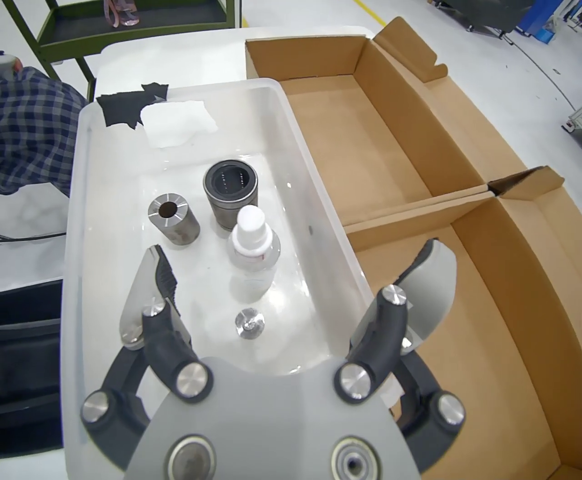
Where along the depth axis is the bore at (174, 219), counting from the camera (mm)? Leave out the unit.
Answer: 209
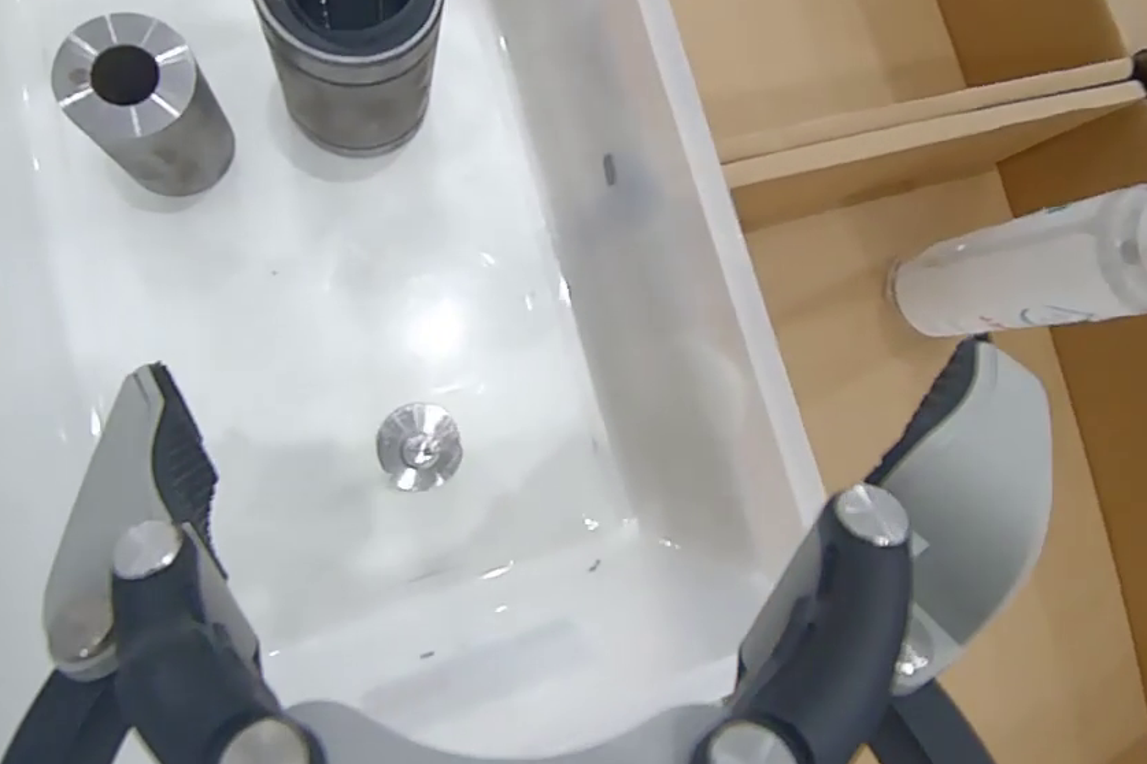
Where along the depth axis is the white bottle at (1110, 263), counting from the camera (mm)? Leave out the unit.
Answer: 188
